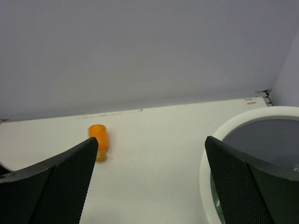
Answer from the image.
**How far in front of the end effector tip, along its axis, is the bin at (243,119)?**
3.9 inches.

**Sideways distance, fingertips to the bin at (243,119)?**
Right by 5.6 inches.

